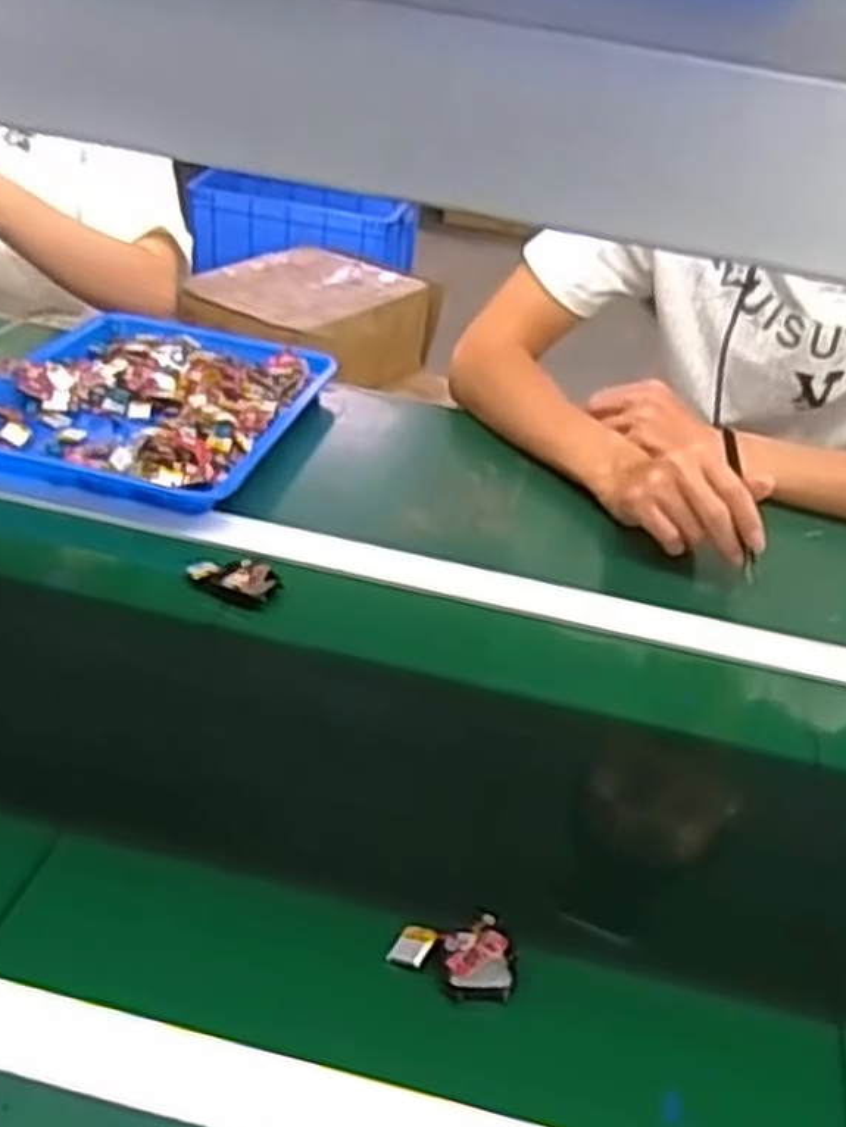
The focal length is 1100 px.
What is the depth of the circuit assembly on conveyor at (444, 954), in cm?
53.9
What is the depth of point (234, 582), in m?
0.77
